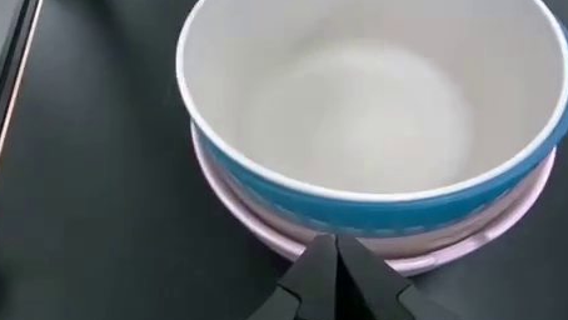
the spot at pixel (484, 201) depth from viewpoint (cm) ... 15.4
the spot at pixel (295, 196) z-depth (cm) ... 15.3
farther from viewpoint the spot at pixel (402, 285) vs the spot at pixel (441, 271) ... spot at pixel (441, 271)
